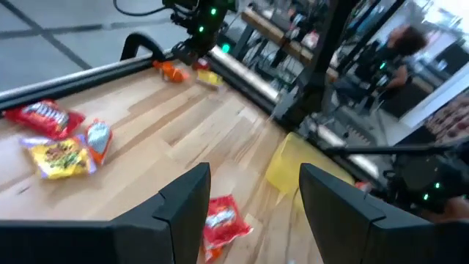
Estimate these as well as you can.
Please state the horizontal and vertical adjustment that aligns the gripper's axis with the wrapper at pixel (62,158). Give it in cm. left 24 centimeters, down 8 centimeters
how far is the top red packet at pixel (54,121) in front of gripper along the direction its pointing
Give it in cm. around 22 centimeters
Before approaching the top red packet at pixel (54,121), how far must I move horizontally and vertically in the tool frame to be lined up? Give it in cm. left 27 centimeters, down 4 centimeters
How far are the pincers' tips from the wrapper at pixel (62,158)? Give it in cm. around 31 centimeters
